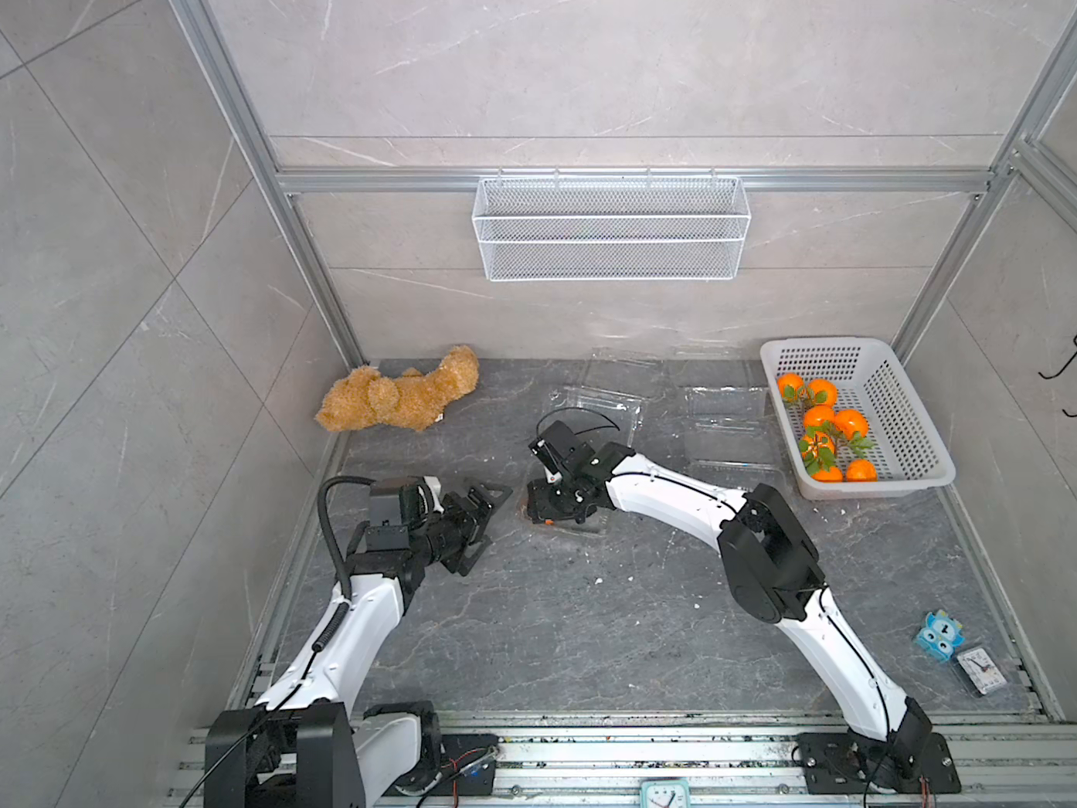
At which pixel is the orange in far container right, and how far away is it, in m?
(857, 470), 0.984 m
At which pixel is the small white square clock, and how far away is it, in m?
(971, 660), 0.819 m
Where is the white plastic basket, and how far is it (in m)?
(851, 420), 1.048 m
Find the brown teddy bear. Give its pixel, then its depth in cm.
(368, 395), 98.8 cm
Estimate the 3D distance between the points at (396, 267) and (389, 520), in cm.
59.9
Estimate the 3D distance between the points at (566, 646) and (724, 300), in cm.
71.7
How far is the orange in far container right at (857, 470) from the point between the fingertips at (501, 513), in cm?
61.7
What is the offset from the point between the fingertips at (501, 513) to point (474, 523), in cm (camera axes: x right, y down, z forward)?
-1.5, -0.7, -11.1
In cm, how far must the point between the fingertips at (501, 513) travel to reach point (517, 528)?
12.4
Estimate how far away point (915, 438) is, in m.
1.014
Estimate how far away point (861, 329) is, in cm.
121.9
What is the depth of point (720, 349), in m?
1.248
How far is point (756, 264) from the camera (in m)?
1.077
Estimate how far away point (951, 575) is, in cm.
92.8
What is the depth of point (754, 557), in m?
0.594
